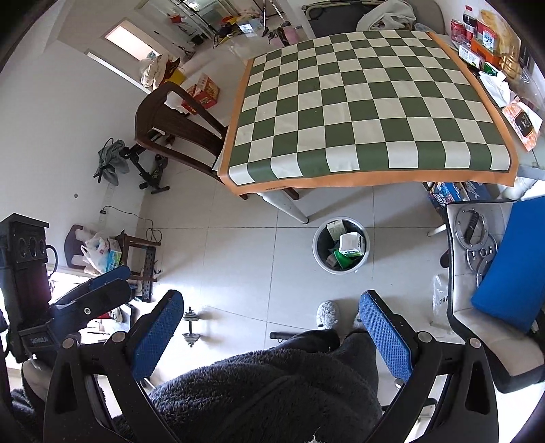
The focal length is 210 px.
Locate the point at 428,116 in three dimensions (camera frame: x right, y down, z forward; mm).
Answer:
(402, -294, 362)

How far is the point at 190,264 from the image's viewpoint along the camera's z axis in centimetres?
163.2

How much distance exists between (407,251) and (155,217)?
2286 mm

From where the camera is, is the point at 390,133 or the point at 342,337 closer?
the point at 390,133

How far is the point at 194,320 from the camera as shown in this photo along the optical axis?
1436 millimetres

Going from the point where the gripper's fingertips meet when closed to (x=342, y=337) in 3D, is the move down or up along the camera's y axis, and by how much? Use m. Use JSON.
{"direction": "down", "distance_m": 0.547}

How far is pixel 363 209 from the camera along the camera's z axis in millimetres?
1113

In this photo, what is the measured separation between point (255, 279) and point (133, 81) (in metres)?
3.957

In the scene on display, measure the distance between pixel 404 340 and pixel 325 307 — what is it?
106.3cm

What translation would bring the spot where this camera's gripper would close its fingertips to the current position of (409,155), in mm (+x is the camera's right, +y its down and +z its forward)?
(314, -210, 251)

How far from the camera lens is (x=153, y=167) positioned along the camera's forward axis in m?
2.176

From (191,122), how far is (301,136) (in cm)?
76.6

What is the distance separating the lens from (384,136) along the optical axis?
0.412 meters

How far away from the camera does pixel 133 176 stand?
6.452 feet

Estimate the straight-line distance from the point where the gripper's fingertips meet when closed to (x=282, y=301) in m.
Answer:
1.153

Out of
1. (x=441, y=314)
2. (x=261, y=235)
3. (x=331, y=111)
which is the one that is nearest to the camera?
(x=331, y=111)

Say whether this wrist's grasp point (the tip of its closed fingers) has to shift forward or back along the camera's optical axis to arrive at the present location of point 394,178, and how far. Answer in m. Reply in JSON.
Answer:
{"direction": "forward", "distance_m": 0.318}

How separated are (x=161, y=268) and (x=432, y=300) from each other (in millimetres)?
2162

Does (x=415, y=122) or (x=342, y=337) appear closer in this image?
(x=415, y=122)

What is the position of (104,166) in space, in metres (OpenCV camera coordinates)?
(-1.533, -0.594, 1.405)

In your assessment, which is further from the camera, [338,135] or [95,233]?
[95,233]

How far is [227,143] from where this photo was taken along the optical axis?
0.648m

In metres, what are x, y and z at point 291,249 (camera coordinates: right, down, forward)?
(0.121, 0.109, 1.264)

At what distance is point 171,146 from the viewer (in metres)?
2.260

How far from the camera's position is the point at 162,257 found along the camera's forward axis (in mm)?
1836

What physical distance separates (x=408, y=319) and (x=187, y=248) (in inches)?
66.38

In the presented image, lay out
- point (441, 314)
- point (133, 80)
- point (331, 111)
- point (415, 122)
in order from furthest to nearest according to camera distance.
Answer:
1. point (133, 80)
2. point (441, 314)
3. point (331, 111)
4. point (415, 122)
